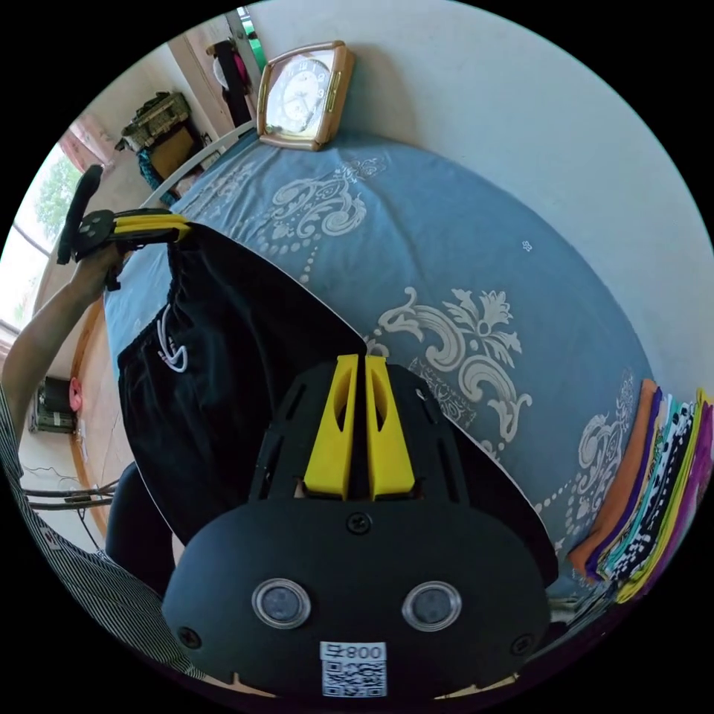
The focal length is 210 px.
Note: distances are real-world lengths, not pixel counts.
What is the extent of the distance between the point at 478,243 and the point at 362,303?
9.58 inches

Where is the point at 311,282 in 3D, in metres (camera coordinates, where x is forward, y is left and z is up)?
(0.331, 0.081, 0.134)

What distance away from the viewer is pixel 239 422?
273 millimetres

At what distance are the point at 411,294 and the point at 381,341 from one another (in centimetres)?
8.7

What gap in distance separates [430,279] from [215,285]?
15.13 inches

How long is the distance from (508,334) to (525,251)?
19.3 centimetres

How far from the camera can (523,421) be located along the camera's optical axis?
0.820ft

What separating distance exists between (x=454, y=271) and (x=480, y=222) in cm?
14.7

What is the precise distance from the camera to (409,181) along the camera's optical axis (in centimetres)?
35.2

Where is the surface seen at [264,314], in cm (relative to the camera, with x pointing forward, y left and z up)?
(30.0, 14.8, 7.6)

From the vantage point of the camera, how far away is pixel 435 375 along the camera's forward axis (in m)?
0.279

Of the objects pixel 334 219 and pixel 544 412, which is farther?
pixel 334 219

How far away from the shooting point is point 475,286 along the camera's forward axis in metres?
0.293

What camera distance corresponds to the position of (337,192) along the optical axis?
14.61 inches

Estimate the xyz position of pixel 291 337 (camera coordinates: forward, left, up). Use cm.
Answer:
(29.1, 9.9, 3.8)

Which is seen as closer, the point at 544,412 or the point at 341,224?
the point at 544,412

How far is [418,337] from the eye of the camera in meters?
0.291

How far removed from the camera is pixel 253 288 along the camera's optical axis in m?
0.313

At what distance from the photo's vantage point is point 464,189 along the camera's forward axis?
0.331 metres

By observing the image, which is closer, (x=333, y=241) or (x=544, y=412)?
(x=544, y=412)

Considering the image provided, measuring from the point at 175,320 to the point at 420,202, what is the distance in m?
0.553
